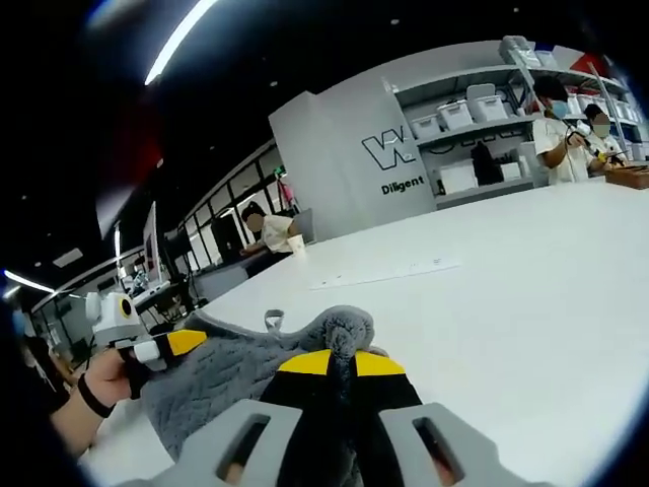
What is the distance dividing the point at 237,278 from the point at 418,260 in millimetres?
2102

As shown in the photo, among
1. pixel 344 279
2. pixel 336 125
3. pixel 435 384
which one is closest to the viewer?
pixel 435 384

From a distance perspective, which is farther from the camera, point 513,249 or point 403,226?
point 403,226

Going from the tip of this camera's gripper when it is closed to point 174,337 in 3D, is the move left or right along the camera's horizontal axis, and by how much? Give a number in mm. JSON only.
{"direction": "left", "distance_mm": 181}

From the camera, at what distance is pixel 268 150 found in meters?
3.447

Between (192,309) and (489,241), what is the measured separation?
89.0 centimetres

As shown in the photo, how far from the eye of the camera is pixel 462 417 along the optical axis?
0.280 ft

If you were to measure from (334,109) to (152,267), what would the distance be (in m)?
2.756

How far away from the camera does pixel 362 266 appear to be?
1.534 feet

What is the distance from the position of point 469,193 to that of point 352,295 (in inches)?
73.49

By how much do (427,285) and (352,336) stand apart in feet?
0.660

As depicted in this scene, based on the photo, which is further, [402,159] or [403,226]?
[402,159]

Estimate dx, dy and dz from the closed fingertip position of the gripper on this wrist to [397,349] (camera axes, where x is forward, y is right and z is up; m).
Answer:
(0.052, 0.045, -0.034)

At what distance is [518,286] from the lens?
17.3 centimetres

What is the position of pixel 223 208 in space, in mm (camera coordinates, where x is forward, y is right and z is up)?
(4343, -2583, 1030)

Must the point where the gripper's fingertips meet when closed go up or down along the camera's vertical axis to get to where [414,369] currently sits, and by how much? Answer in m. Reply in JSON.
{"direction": "down", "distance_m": 0.039}

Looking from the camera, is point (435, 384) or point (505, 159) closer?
point (435, 384)

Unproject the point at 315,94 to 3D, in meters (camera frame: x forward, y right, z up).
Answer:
(2.384, -0.290, 2.216)

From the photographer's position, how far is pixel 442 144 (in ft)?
6.484

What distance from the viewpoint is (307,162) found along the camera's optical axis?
261.1 centimetres

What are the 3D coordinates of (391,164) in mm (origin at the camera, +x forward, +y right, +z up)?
(2368, 666, 1067)

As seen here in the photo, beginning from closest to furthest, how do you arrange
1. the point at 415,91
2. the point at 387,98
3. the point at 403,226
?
1. the point at 403,226
2. the point at 415,91
3. the point at 387,98

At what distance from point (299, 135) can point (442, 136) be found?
5.982 ft

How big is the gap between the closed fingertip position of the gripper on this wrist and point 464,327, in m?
0.117

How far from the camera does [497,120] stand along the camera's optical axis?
1182 millimetres

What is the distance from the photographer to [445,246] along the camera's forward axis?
1.291ft

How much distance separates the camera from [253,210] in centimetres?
212.3
